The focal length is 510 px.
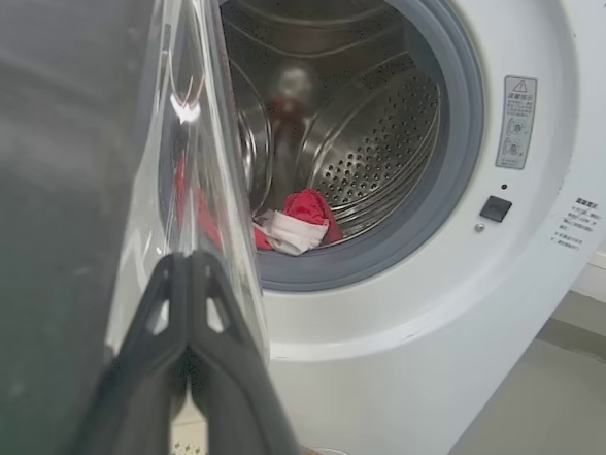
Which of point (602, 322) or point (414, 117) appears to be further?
point (602, 322)

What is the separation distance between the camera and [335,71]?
1.805 feet

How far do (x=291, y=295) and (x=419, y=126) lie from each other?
0.724 ft

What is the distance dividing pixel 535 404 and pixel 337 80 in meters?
0.902

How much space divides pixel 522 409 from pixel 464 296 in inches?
27.31

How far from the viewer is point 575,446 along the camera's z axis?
109.1 cm

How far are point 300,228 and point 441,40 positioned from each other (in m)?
0.253

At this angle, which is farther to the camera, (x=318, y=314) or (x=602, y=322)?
(x=602, y=322)

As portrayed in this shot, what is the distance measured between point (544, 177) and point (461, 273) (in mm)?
119

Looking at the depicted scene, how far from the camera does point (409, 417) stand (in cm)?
61.5

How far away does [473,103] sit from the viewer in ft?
1.567

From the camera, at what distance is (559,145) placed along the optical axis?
0.489 m

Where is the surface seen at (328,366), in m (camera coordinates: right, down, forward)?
(0.024, 0.153, 0.586)

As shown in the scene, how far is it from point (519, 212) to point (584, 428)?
823mm

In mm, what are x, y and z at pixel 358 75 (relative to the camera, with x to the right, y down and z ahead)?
(57, -159, 548)

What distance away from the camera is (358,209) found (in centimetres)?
58.5

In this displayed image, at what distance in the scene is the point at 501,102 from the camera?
47.9cm

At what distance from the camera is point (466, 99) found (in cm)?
47.5

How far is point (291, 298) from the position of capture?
57.3 centimetres

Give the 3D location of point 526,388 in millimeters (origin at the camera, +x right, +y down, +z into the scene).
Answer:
(454, 334, 1203)
